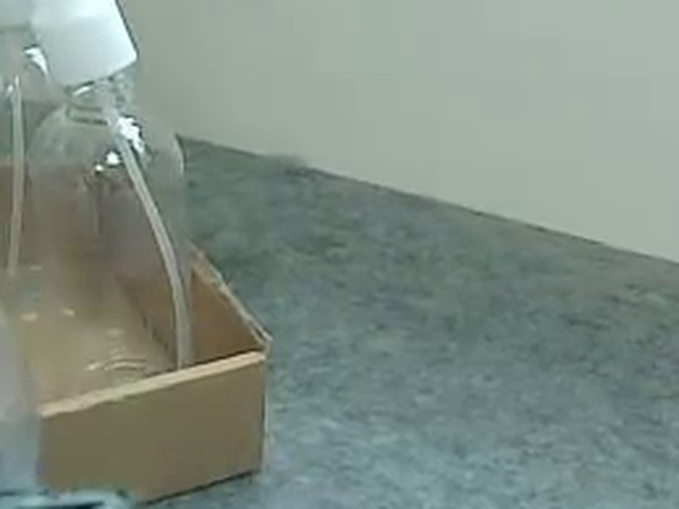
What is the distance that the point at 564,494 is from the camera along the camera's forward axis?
0.34m

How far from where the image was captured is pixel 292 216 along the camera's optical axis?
49.3cm

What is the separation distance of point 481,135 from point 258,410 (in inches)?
7.84

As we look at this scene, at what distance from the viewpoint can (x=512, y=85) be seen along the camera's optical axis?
0.47 metres

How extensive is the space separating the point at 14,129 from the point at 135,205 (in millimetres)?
60

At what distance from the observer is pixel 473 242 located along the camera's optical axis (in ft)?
1.57

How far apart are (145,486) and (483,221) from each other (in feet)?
0.72

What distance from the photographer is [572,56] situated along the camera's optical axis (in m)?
0.46

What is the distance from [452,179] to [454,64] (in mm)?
51

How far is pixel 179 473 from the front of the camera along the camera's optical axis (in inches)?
12.95

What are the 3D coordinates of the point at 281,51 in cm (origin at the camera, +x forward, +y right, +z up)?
(51.6, -2.4, 8.6)

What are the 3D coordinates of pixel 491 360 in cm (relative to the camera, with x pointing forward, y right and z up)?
(40.4, 5.2, -3.7)

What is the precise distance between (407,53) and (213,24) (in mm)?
91

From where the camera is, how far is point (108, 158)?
334mm

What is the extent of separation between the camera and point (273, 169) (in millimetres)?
531

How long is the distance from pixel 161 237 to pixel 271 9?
18.9cm

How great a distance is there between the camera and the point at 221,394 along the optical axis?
1.061ft

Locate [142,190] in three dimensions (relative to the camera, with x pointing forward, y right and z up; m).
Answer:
(0.339, -0.054, 0.018)
